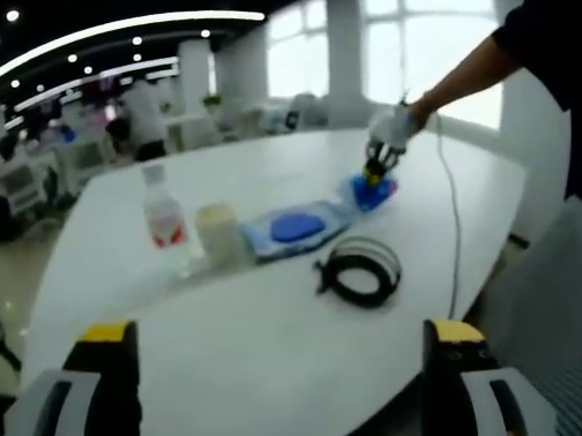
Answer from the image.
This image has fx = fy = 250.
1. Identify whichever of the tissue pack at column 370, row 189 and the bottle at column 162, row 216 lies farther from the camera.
the tissue pack
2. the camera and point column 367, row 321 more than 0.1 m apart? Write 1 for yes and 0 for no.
1
